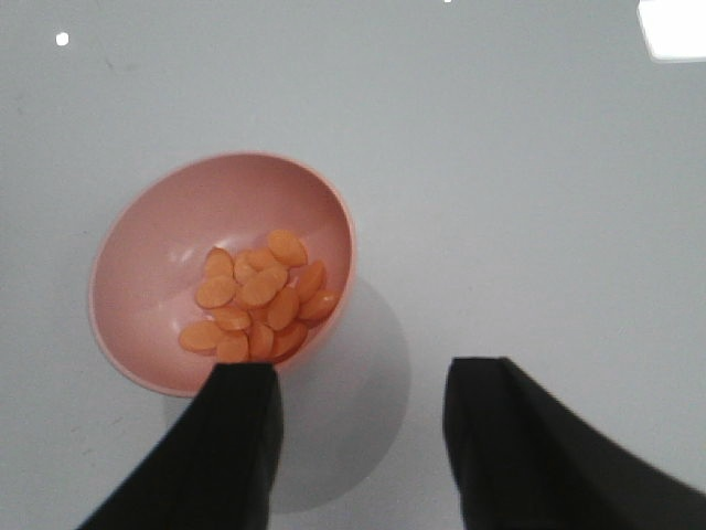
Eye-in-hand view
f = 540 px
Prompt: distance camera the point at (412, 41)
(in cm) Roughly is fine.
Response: 41 centimetres.

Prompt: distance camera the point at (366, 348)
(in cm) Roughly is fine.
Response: 30 centimetres.

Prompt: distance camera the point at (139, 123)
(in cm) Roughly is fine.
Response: 41 centimetres.

